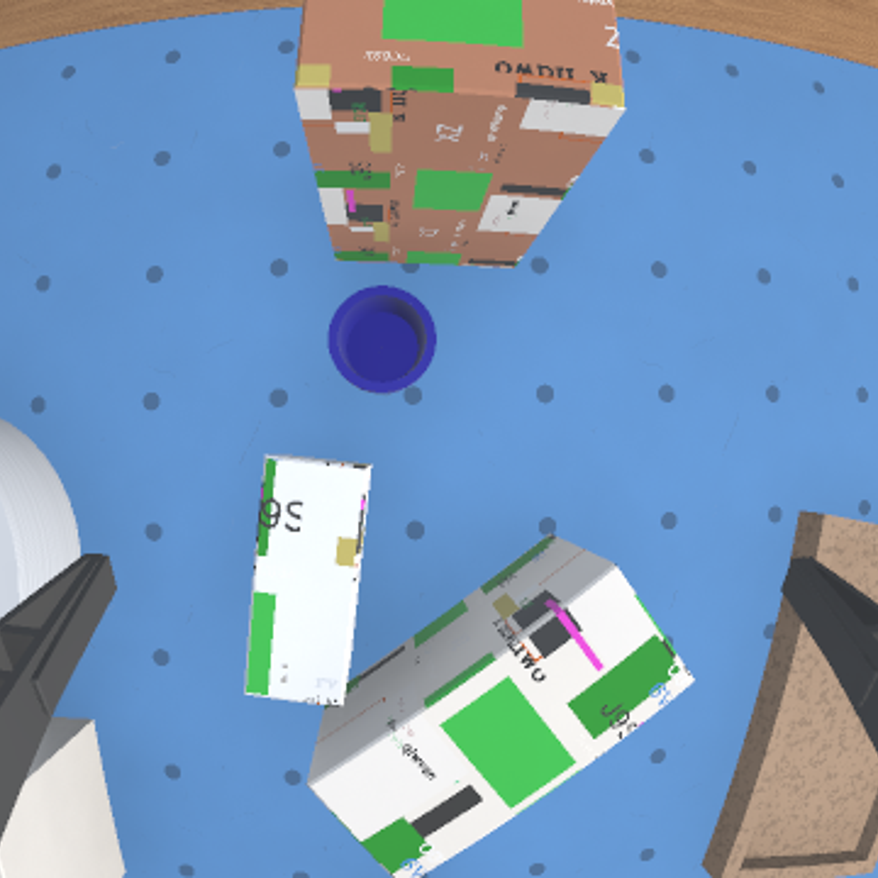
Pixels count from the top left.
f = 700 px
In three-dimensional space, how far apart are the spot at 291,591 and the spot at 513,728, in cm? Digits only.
6.9

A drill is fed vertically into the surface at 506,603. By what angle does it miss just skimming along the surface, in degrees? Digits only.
0

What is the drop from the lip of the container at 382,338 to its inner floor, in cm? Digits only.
1.9

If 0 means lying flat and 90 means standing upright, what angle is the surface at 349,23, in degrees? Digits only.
0

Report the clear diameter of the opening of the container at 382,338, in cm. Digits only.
2.8

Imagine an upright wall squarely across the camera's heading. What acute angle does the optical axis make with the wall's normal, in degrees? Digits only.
85

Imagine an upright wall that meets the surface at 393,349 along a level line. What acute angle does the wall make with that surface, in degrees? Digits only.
90

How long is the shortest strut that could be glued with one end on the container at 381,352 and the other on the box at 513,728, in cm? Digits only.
6.9

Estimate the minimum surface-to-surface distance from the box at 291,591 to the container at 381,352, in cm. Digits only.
2.3

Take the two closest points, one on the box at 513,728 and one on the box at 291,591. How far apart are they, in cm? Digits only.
0.7

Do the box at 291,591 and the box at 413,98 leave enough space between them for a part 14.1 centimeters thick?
no

